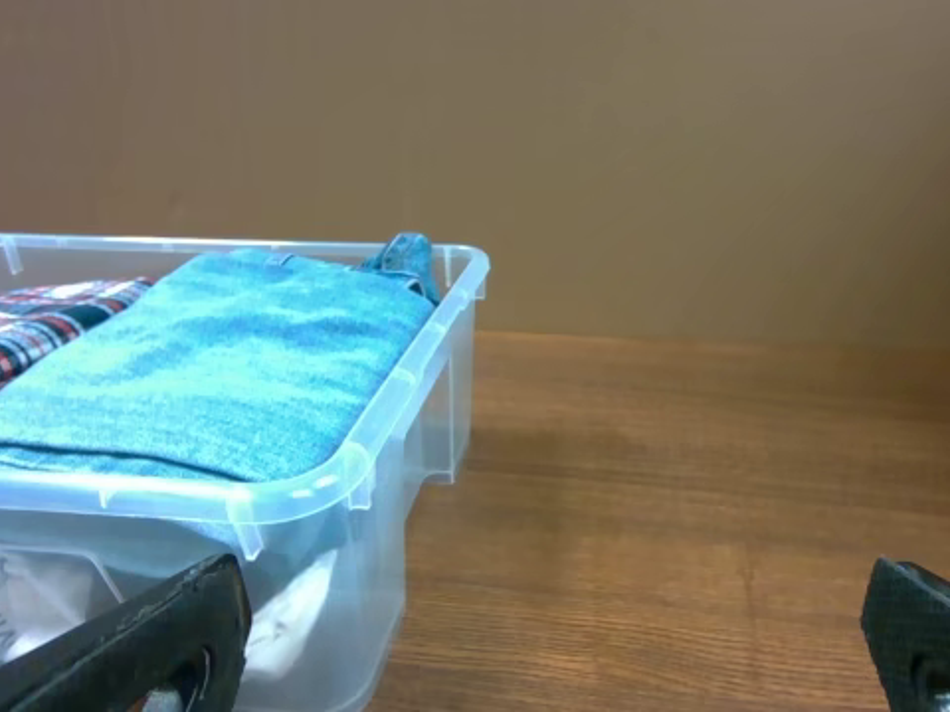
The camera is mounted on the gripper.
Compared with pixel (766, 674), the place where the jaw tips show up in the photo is higher.
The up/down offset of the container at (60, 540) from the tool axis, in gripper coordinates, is 83 mm down.
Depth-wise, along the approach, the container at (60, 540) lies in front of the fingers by 104 mm.
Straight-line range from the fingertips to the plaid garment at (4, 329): 401 mm.
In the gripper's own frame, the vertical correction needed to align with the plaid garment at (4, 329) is 61 mm down.
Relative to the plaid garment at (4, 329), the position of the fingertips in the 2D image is lower.
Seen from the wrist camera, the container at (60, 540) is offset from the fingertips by 182 mm to the left.
